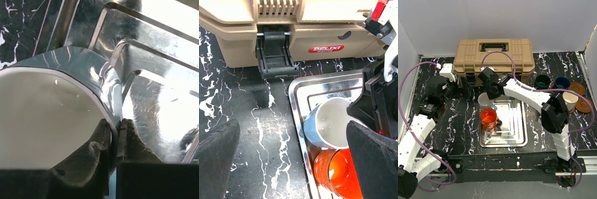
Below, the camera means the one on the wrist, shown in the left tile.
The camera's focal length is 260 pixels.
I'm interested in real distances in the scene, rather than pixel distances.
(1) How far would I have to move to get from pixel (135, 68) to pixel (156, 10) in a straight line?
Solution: 53 millimeters
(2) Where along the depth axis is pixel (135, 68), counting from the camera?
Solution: 233 millimeters
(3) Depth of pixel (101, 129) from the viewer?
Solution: 125 millimeters
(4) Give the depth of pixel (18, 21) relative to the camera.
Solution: 230 millimeters
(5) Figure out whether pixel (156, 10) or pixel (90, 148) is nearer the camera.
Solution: Pixel (90, 148)
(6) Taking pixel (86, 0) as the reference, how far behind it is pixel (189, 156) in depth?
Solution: 42 millimeters
